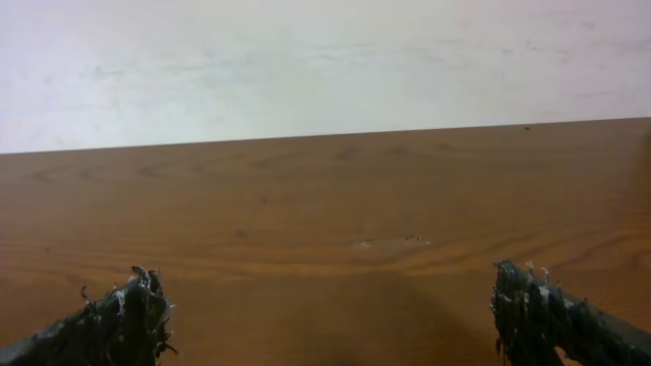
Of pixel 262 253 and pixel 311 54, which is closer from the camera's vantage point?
pixel 262 253

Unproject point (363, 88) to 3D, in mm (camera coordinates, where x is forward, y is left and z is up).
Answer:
(559, -70, 156)

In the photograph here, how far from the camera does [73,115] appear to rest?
1.970ft

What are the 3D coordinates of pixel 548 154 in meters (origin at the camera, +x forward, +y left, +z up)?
(0.476, -0.329, 0.040)

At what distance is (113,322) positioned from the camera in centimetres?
7.2

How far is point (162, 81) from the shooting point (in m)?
0.563

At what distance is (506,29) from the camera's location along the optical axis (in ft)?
1.672

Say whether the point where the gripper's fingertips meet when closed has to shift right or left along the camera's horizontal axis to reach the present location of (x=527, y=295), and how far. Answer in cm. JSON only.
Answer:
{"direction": "right", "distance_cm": 5.0}

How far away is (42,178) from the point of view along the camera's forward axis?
551mm

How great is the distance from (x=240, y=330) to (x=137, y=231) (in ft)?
0.709

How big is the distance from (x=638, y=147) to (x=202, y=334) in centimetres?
61.2

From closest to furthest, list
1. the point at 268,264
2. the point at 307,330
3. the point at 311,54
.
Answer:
the point at 307,330, the point at 268,264, the point at 311,54

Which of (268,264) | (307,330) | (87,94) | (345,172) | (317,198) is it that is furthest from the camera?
(87,94)

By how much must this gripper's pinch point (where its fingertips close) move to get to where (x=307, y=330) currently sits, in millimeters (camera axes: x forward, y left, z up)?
(175, 12, -88)

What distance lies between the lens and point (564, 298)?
2.81 inches

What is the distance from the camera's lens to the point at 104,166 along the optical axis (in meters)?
0.569

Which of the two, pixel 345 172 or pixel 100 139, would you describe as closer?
pixel 345 172

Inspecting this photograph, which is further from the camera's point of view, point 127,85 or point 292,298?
point 127,85

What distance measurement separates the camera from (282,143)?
1.924 feet

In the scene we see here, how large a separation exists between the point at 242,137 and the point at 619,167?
57.2 cm

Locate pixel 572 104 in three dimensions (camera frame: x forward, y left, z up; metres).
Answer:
(0.558, -0.426, 0.132)

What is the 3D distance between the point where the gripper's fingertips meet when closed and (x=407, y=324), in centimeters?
20.1

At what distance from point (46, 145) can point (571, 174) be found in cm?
88.8

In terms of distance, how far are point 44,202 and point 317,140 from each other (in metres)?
0.430

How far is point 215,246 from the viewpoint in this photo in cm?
36.9

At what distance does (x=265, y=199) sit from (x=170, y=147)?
0.938ft

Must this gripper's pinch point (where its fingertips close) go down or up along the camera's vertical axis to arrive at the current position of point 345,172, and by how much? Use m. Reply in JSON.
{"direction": "up", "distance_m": 0.048}
